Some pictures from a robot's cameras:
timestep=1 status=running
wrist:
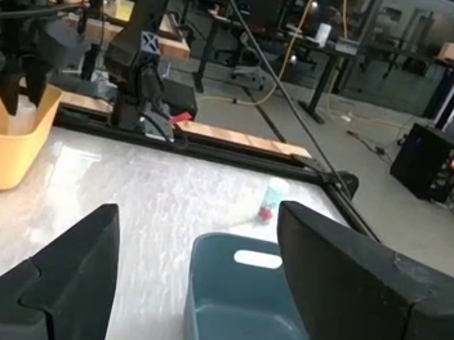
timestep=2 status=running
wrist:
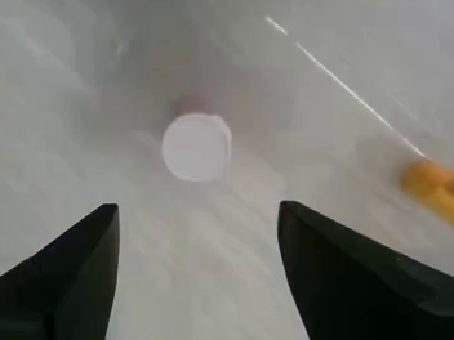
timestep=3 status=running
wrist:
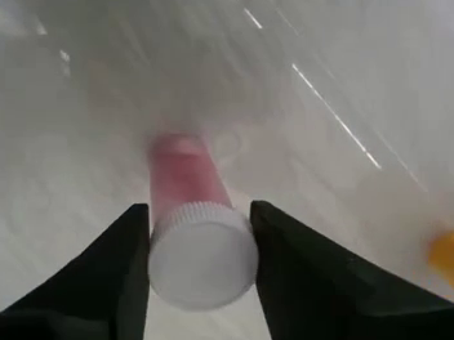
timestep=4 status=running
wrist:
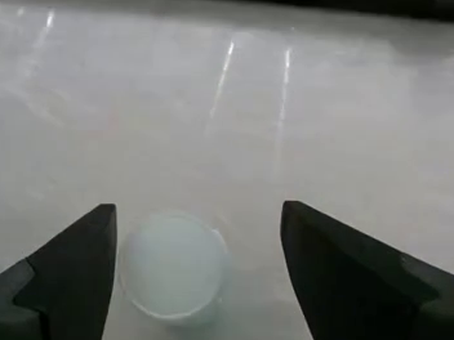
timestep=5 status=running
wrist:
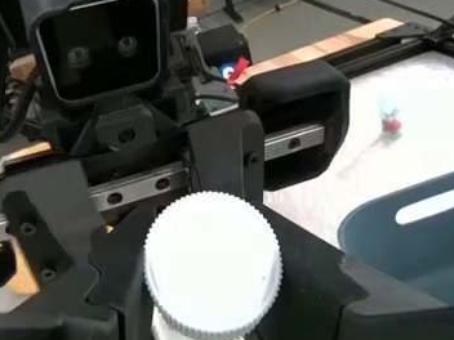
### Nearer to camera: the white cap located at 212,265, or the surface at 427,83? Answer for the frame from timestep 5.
white cap located at 212,265

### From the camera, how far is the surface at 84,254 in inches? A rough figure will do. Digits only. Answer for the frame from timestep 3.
3

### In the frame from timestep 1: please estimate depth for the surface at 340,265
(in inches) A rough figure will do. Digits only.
3

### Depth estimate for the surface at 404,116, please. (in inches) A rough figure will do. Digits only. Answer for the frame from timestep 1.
198

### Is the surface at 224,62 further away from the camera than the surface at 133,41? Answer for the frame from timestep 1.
Yes.

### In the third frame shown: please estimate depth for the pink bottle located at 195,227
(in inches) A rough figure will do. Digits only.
4

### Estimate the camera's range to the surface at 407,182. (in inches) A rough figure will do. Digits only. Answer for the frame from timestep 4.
7

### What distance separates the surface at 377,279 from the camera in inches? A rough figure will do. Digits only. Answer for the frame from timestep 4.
3

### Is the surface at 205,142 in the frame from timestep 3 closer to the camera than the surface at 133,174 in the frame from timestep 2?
Yes.

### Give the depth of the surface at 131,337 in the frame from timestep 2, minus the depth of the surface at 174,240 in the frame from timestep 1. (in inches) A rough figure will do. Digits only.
-9

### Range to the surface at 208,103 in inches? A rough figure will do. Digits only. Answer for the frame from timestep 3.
6

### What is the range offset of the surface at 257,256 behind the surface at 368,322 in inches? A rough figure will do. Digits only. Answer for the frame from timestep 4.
3

